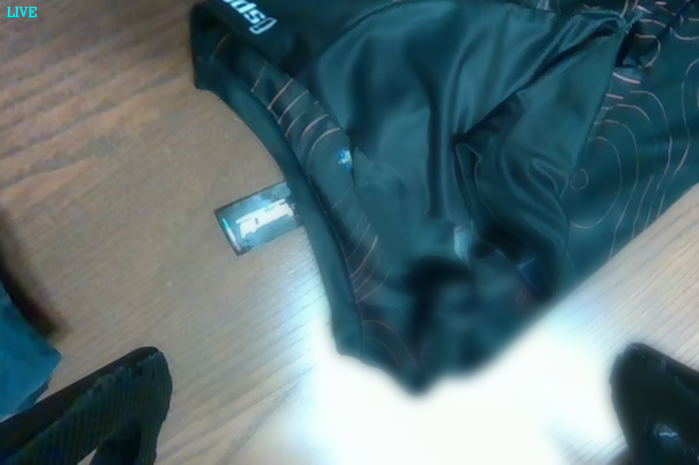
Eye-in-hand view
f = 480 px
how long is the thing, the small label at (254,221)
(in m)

0.045 m

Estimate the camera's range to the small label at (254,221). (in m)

0.290 m

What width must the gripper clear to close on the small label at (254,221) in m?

0.029 m

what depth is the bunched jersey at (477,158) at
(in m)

0.302 m

